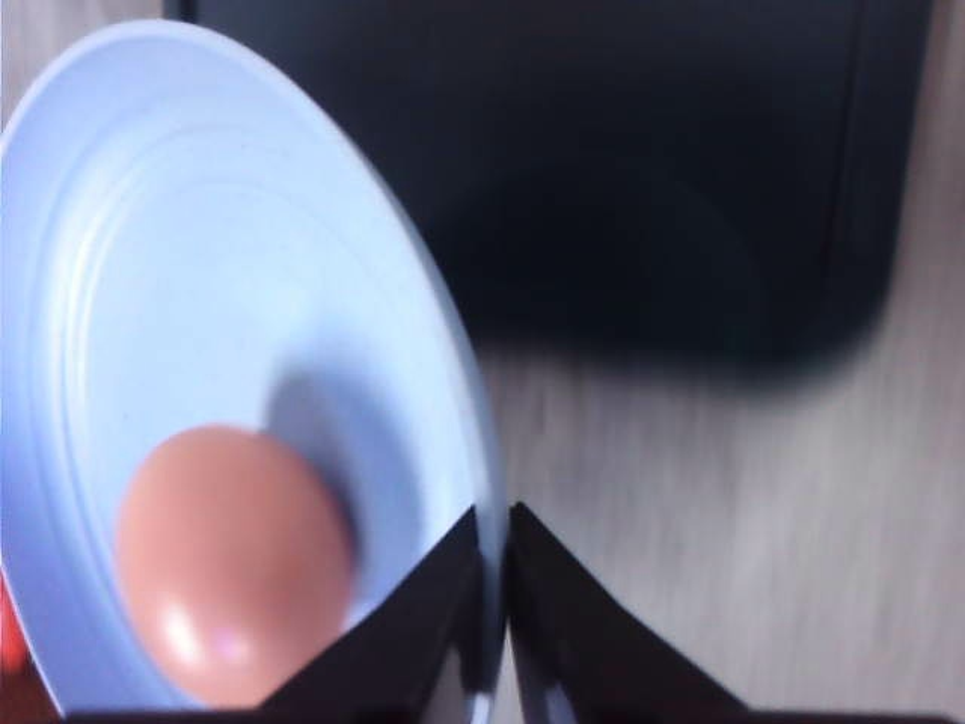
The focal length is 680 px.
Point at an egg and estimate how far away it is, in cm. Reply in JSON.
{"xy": [232, 546], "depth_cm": 14.8}
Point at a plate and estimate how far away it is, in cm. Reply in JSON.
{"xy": [213, 263], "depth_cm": 16.8}
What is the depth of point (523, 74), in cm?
19.2
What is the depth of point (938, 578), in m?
0.156
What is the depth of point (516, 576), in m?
0.098
